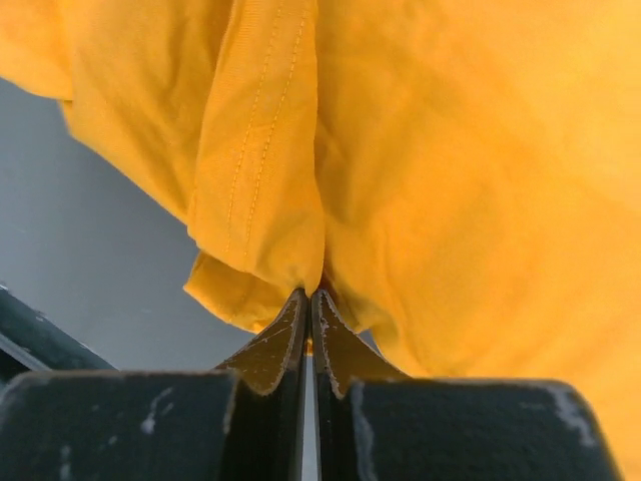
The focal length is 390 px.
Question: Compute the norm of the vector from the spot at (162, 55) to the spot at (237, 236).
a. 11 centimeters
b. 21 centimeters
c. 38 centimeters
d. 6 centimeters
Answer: d

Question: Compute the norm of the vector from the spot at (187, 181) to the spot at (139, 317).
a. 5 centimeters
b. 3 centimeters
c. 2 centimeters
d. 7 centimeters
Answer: d

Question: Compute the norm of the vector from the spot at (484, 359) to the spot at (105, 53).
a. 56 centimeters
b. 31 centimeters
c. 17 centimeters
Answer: c

